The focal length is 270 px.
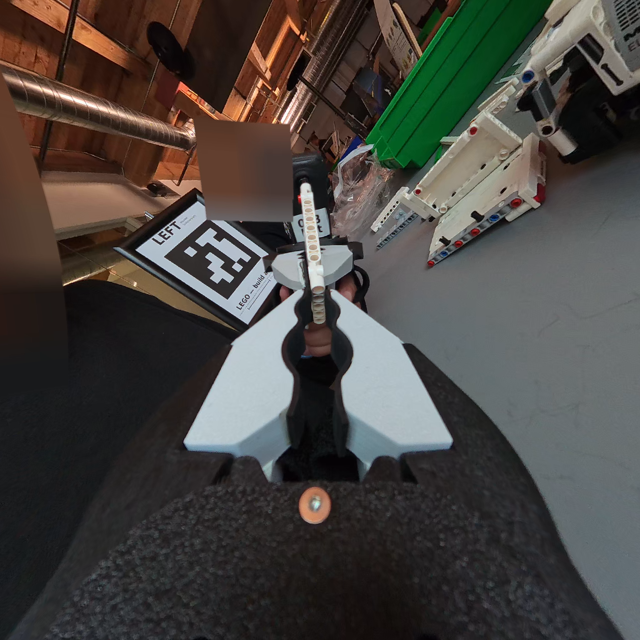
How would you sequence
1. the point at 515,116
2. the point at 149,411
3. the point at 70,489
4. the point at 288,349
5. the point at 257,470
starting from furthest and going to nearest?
the point at 515,116 > the point at 149,411 > the point at 70,489 > the point at 288,349 > the point at 257,470

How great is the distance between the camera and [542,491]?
9.9 cm

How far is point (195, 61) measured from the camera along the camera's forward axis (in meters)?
3.141

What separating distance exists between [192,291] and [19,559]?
1.489 ft

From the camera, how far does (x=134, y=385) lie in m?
0.250

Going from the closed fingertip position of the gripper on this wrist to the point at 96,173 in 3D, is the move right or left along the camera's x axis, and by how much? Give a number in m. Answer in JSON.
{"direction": "left", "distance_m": 2.737}

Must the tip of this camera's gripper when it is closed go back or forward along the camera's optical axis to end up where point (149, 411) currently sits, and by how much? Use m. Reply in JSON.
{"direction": "forward", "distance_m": 0.085}

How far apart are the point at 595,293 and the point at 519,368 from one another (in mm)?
45

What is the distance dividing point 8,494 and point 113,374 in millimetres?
102

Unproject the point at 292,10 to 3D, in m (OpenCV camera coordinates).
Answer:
(-0.513, -5.709, 4.947)

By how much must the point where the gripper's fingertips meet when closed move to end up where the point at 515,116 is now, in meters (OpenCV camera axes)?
(0.205, -0.198, 0.129)

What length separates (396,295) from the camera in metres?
0.286

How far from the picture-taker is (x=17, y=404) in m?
0.201

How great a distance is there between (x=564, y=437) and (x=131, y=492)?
0.140 m

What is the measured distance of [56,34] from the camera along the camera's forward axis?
2.362m

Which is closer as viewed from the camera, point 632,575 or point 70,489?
point 632,575

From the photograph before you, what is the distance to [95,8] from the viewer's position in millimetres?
2501

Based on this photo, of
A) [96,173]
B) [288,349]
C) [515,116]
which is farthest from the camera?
[96,173]

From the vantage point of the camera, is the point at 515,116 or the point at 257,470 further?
the point at 515,116

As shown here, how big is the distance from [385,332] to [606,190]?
0.156 meters

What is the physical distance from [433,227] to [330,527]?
12.36 inches

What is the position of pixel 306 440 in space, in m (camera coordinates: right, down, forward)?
(-0.012, 0.105, 0.235)

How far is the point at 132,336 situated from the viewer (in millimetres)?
293

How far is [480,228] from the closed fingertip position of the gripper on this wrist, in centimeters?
14.7

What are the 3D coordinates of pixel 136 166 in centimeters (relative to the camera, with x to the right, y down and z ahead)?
(-248.5, -207.4, 363.6)

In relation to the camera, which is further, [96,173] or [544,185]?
[96,173]

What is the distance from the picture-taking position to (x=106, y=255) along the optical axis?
342.5cm
